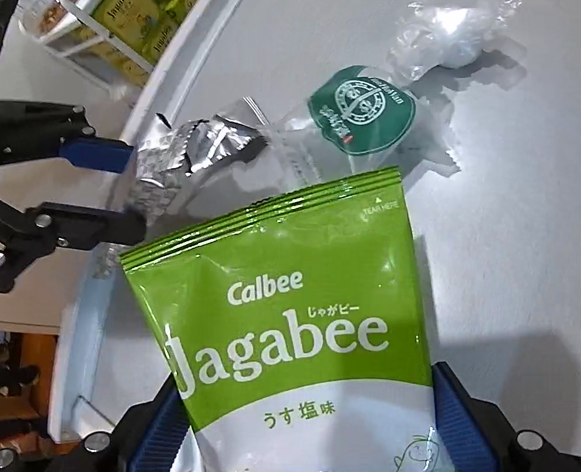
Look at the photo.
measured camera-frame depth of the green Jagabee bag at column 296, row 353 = 10.5 cm
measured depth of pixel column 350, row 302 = 10.4 cm
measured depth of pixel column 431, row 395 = 9.8 cm
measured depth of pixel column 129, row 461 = 6.6 cm
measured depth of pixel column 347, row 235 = 10.7 cm
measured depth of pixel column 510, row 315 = 13.8 cm
